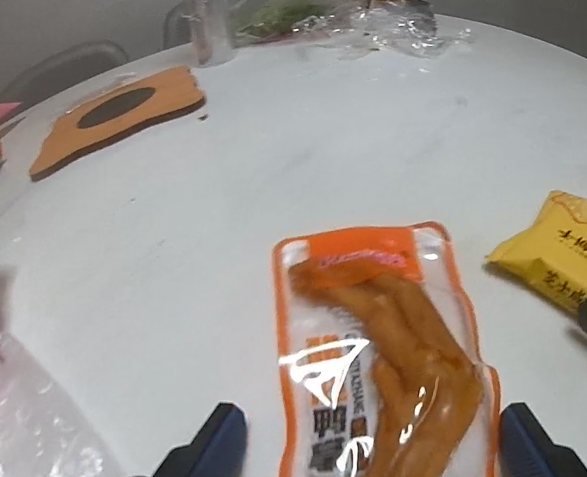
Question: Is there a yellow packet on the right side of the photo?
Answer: Yes, there is.

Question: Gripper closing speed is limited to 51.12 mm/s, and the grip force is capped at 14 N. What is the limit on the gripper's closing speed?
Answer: The gripper's closing speed is limited to 51.12 mm/s.

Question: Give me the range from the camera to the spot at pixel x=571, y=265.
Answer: 13cm

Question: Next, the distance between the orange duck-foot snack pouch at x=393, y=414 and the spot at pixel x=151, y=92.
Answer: 41cm

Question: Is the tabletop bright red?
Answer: No, it's white.

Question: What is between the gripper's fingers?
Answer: A clear and orange food packet

